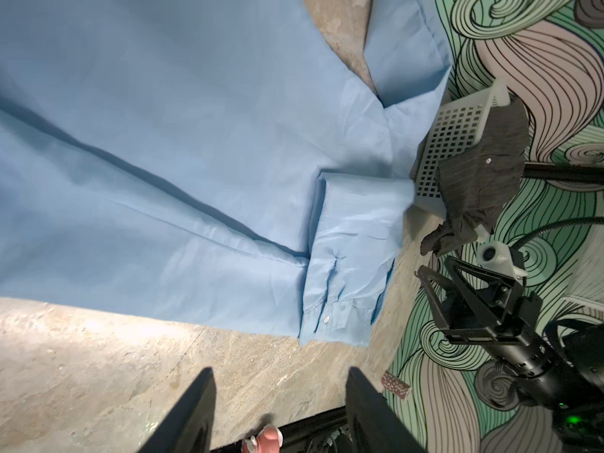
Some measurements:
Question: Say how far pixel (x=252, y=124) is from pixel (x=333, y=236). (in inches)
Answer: about 7 inches

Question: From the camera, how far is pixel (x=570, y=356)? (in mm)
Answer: about 319 millimetres

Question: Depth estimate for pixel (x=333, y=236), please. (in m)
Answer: about 0.35 metres

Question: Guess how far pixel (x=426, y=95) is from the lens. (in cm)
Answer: about 34 centimetres

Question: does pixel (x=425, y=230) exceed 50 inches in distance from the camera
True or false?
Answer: false

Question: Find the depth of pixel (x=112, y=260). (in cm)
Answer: about 18 centimetres

